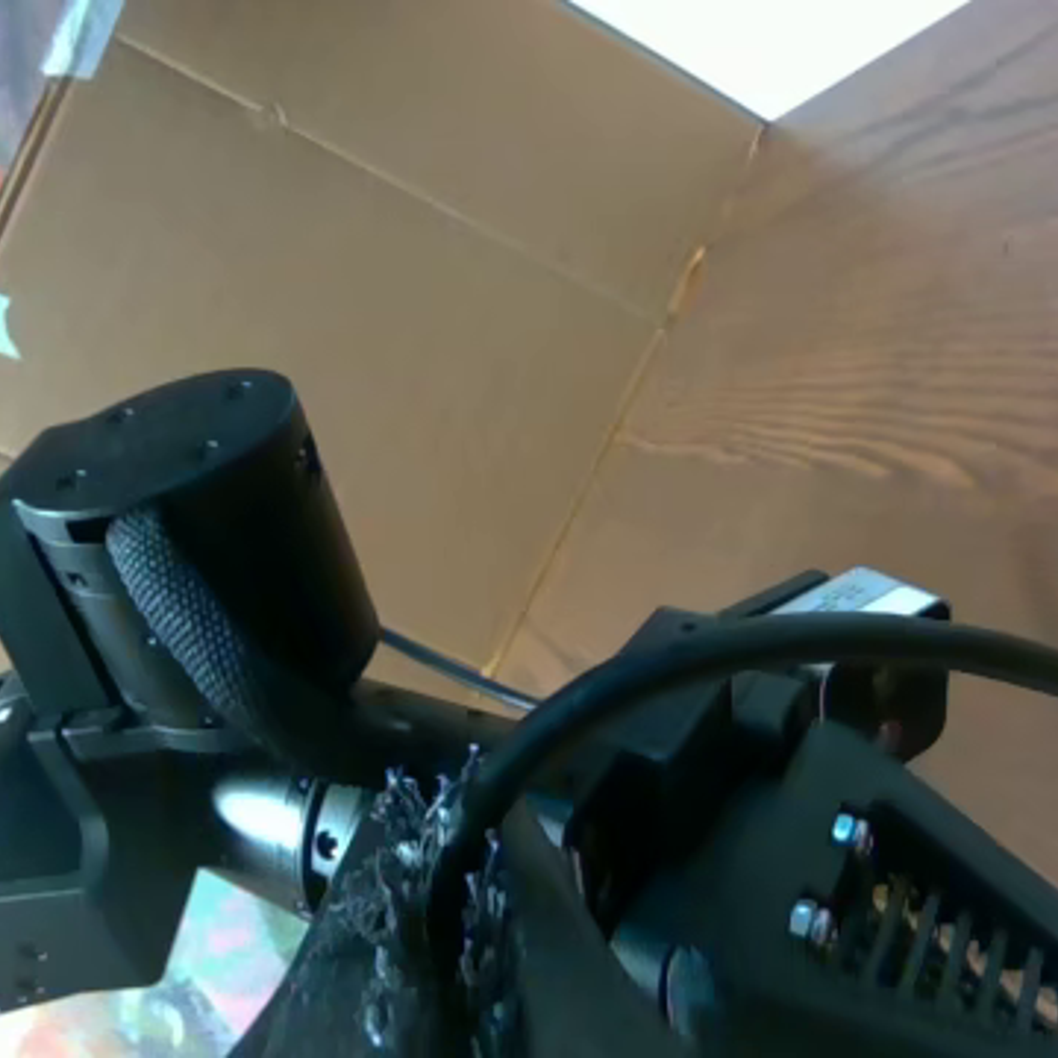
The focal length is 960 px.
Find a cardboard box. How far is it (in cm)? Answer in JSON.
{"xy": [377, 195], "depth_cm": 87.9}
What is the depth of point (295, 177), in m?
0.868
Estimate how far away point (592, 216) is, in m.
0.908
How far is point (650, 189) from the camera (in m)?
0.912
